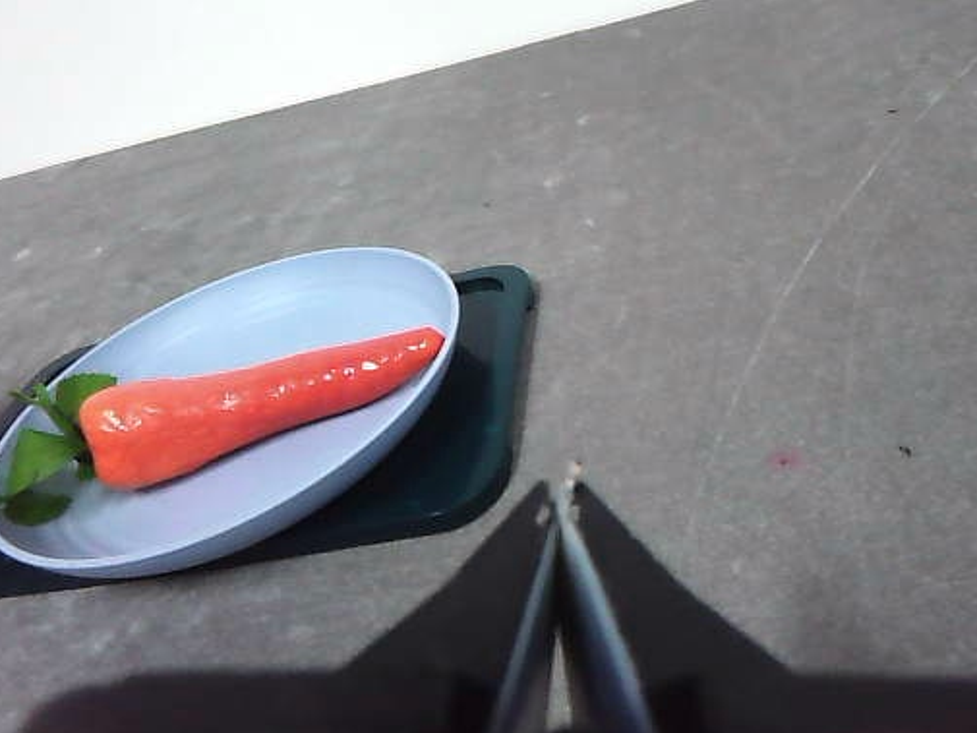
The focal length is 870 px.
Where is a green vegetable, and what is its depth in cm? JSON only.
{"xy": [43, 453], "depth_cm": 33.3}
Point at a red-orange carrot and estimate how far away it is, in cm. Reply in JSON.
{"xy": [149, 430], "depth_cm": 32.6}
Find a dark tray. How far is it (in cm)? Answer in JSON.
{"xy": [447, 472], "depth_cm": 31.5}
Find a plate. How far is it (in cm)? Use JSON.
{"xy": [343, 294], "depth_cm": 42.3}
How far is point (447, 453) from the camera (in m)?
0.324
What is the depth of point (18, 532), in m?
0.323
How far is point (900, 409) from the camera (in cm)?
29.0
